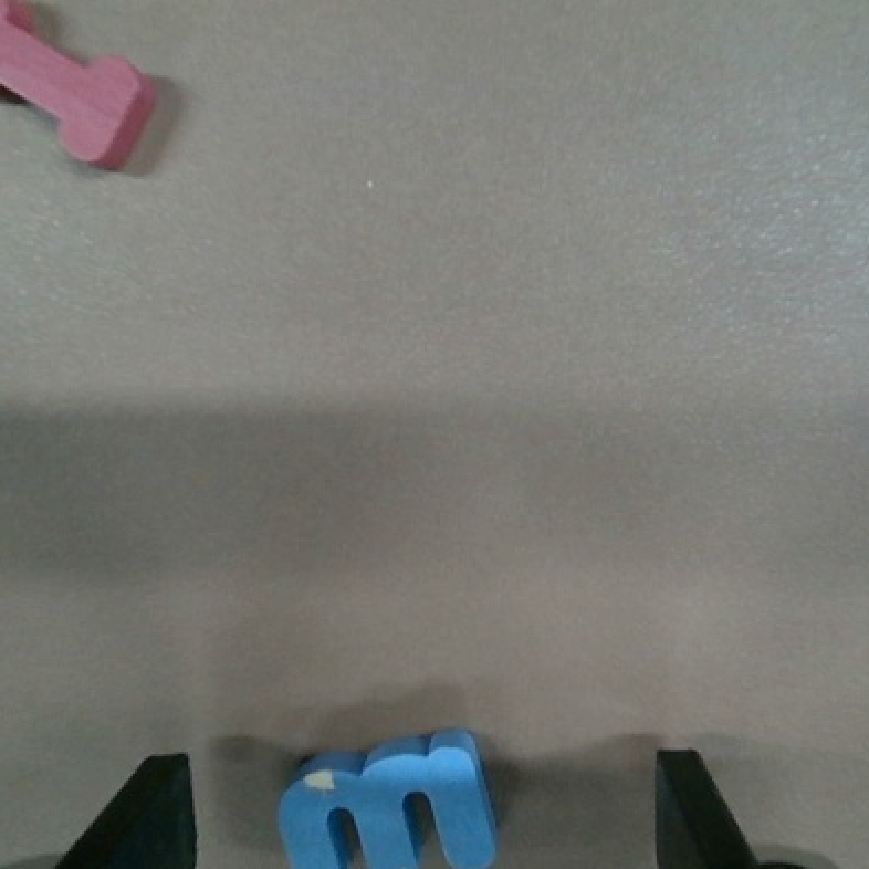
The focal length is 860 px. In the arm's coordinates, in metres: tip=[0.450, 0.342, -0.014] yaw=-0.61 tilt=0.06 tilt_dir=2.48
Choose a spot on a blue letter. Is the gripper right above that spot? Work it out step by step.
Blue letter: at (390, 808)
Where the gripper would land: (423, 777)
Gap right in the image ≈ -0.004 m
Gap up in the image ≈ 0.002 m
Image right, in the arm's axes = (cos(yaw), sin(yaw)) = (cos(-0.61), sin(-0.61)) = (0.820, -0.573)
Image up, in the arm's axes = (-sin(yaw), cos(yaw)) = (0.573, 0.820)
Move = gap right × image right + gap up × image up = -0.004 × (0.820, -0.573) + 0.002 × (0.573, 0.820) = (-0.002, 0.004) m
Goal = tip + move = (0.450, 0.342) + (-0.002, 0.004) = (0.448, 0.346) m
Distance to move = √((-0.002)² + 0.004²) = 0.004 m
Lined up (within 0.02 m)? 0.004 < 0.02, so yes
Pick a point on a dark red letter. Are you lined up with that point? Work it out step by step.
Dark red letter: at (43, 71)
Where the gripper would land: (423, 777)
Gap right in the image ≈ -0.057 m
Gap up in the image ≈ 0.125 m
Image right, in the arm's axes = (cos(yaw), sin(yaw)) = (cos(-0.61), sin(-0.61)) = (0.820, -0.573)
Image up, in the arm's axes = (-sin(yaw), cos(yaw)) = (0.573, 0.820)
Move = gap right × image right + gap up × image up = -0.057 × (0.820, -0.573) + 0.125 × (0.573, 0.820) = (0.025, 0.135) m
Goal = tip + move = (0.450, 0.342) + (0.025, 0.135) = (0.475, 0.477) m
Distance to move = √(0.025² + 0.135²) = 0.137 m
Lined up (within 0.02 m)? 0.137 ≥ 0.02, so no
